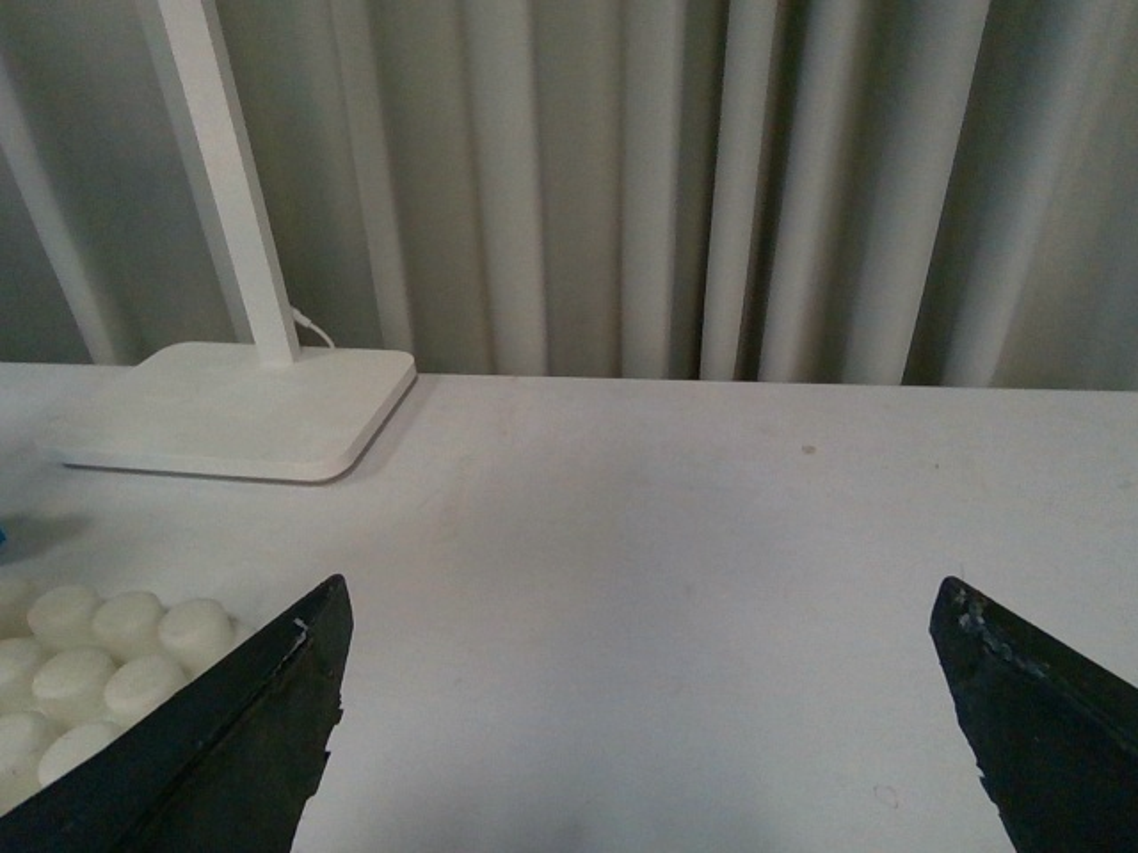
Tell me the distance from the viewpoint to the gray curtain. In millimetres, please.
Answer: 474
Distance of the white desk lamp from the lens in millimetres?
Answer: 485
